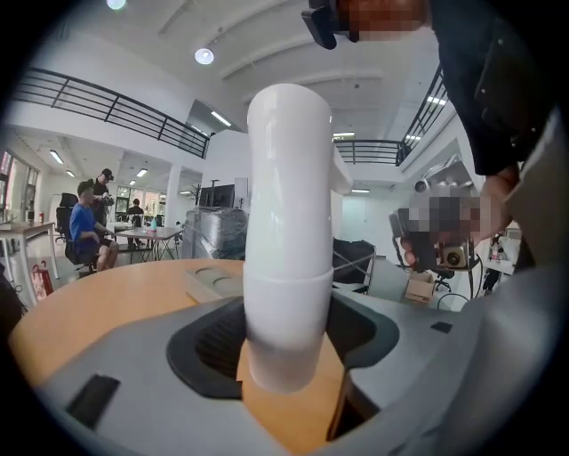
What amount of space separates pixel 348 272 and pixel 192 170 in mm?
6013

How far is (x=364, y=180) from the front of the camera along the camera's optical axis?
4.292 meters

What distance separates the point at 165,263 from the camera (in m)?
0.676

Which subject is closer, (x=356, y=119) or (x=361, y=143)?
(x=361, y=143)

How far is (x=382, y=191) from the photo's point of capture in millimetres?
5295

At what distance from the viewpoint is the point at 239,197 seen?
11.115ft

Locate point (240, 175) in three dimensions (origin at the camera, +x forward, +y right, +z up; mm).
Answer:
(3959, -1378, 1532)

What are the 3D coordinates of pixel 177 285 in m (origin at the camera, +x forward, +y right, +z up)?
(0.483, -0.487, -0.277)

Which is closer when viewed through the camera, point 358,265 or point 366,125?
point 358,265

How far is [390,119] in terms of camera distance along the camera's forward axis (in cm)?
447.8

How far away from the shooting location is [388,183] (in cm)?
415.0

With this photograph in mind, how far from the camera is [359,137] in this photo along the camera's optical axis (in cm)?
701.6

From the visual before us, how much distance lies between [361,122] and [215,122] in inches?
336.53

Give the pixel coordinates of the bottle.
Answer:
[287,250]

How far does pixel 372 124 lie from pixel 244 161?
7.507m

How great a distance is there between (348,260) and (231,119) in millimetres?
8124

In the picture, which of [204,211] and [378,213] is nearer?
[204,211]

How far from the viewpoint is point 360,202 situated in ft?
18.777
